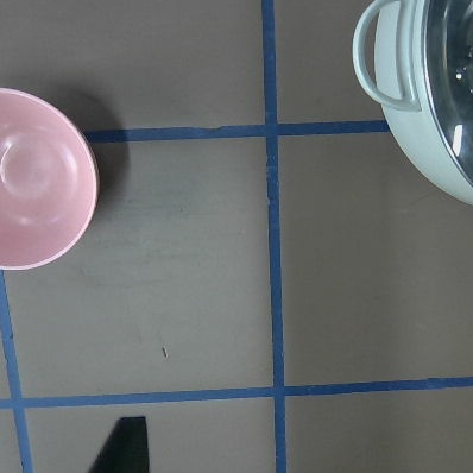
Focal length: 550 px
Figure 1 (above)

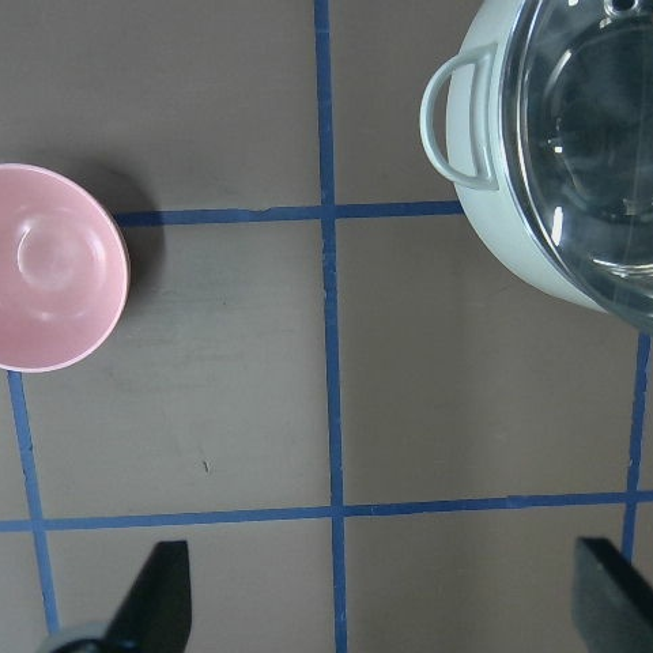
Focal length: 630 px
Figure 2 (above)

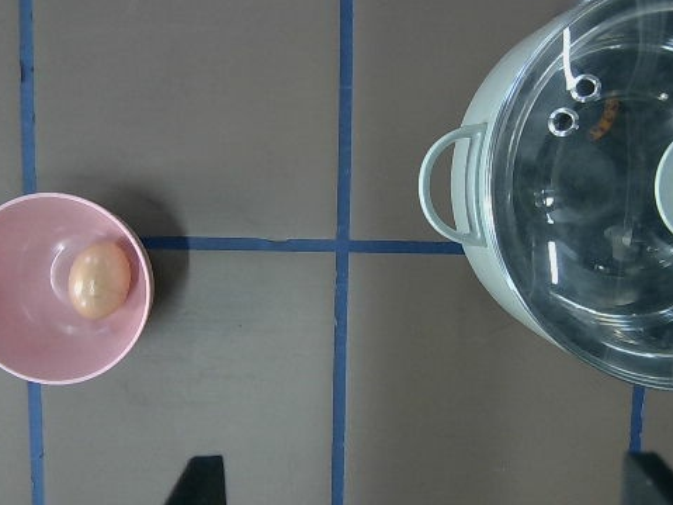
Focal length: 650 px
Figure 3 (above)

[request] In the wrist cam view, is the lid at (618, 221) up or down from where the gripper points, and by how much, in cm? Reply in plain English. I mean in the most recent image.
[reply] 3.7 cm up in the wrist view.
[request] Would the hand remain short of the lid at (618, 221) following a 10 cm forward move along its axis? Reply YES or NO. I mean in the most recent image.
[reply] YES
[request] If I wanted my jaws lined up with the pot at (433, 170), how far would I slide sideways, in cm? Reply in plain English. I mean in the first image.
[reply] Best guess: 10.2 cm right.
